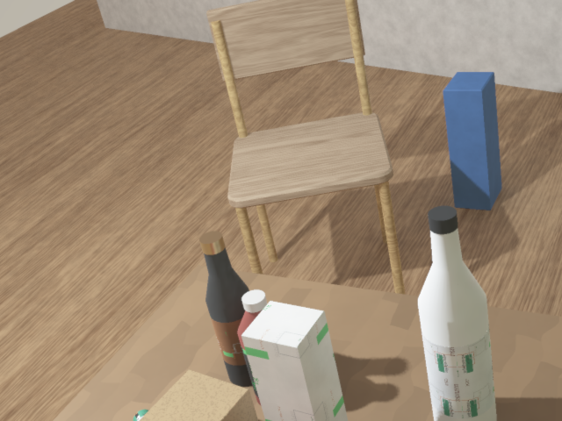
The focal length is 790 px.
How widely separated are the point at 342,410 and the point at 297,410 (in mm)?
76

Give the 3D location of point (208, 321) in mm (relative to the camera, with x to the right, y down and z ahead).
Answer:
(-114, 176, 1253)

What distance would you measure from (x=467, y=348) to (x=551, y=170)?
6.760ft

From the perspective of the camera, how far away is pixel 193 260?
8.921 feet

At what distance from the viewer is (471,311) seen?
0.849 m

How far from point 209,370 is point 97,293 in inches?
62.86

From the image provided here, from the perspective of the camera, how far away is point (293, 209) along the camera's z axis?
289.0 cm

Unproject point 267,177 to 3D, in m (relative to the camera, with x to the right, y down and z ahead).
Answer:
(-0.037, -0.089, 2.129)

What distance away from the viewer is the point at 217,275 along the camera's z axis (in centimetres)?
102.7

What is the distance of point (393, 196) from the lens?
9.283 feet

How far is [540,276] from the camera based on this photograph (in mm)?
2269

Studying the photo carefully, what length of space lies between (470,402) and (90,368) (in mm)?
1629

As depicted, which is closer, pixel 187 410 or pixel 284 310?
pixel 284 310

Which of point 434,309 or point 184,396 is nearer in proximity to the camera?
point 434,309

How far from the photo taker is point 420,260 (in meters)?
2.458

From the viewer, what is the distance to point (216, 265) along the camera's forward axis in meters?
1.019

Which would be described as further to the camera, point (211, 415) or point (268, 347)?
point (211, 415)
